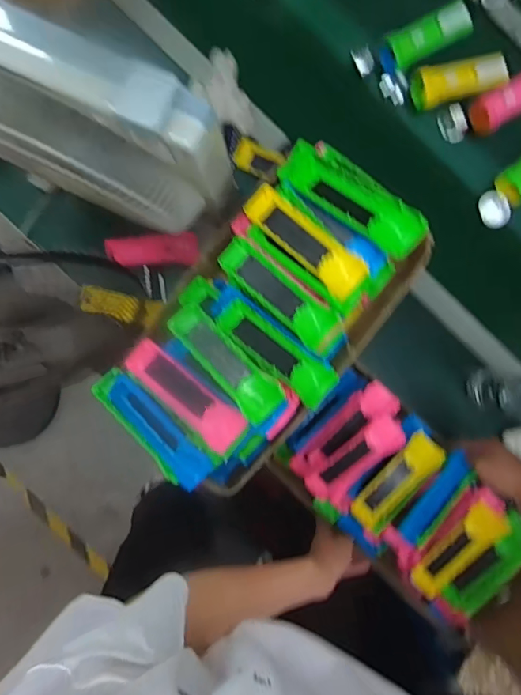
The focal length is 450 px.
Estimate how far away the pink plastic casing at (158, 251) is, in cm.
76.7
